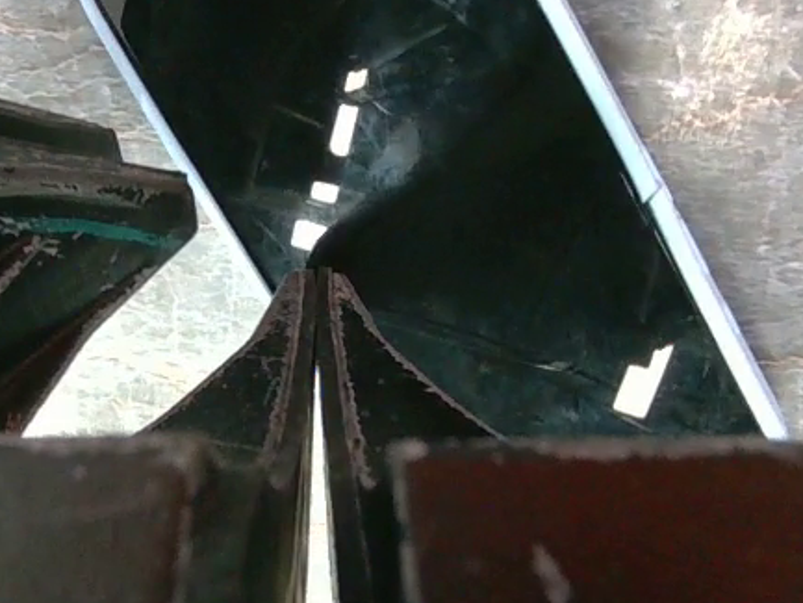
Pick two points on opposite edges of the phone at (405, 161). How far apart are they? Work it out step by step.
Real size ≈ 7.6 cm
Endpoints: (243, 250), (596, 57)
Size in pixels = √((596 − 243)² + (250 − 57)²) = 402 px
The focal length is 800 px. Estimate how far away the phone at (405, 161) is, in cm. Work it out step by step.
Distance = focal length × real size ÷ size in pixels = 800 × 7.6 ÷ 402 = 15.1 cm
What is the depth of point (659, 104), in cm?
13.5
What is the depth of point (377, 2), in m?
0.137
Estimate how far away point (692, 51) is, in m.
0.131
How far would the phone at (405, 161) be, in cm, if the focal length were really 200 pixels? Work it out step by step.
Distance = focal length × real size ÷ size in pixels = 200 × 7.6 ÷ 402 = 3.8 cm
